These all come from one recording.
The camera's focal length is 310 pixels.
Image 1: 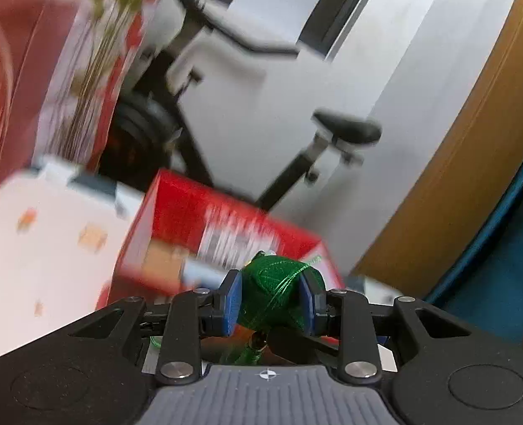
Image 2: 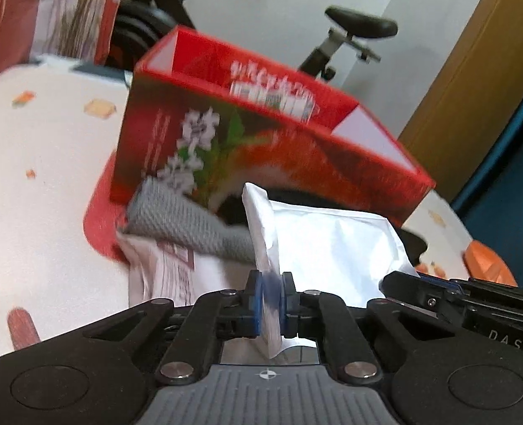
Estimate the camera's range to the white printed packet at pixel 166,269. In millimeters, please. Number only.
191

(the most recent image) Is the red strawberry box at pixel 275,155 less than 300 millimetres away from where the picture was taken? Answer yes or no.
yes

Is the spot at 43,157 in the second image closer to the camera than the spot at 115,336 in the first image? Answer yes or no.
no

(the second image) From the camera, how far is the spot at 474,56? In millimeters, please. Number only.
611

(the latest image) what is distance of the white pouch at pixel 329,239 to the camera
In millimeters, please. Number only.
193

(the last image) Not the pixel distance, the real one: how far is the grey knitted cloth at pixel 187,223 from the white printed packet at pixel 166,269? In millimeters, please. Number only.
43

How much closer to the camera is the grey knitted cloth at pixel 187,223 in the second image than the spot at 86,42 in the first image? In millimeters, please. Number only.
238

